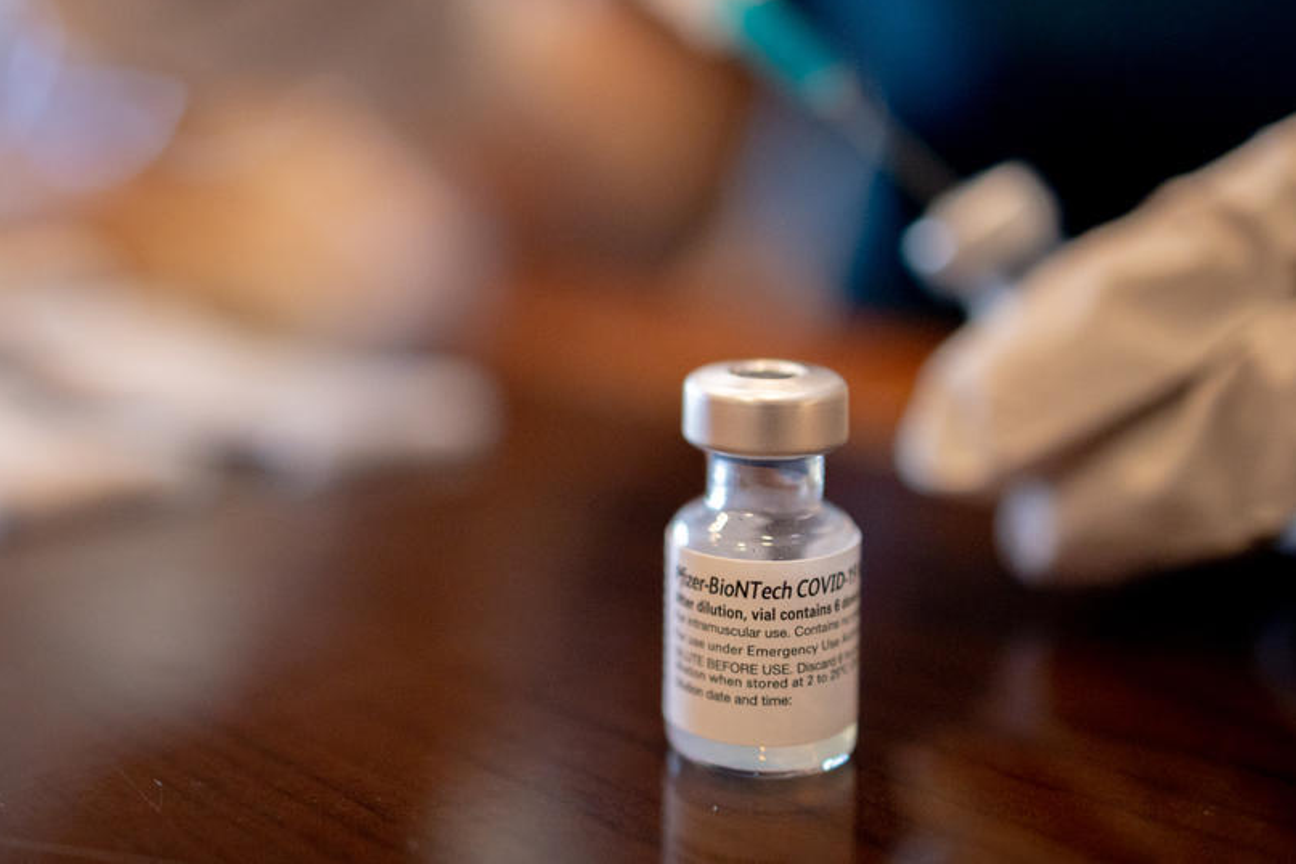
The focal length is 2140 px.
Between the two, the vaccine vial at pixel [762, 577] and the silver vial cap at pixel [765, 408], which is the larger?
the vaccine vial
camera to the silver vial cap at pixel [765, 408] distance pls
Report lengths in inches. Roughly is fine. Write numbers in words.
seven inches
Wider than 1.6 inches? I mean the vial label.
nope
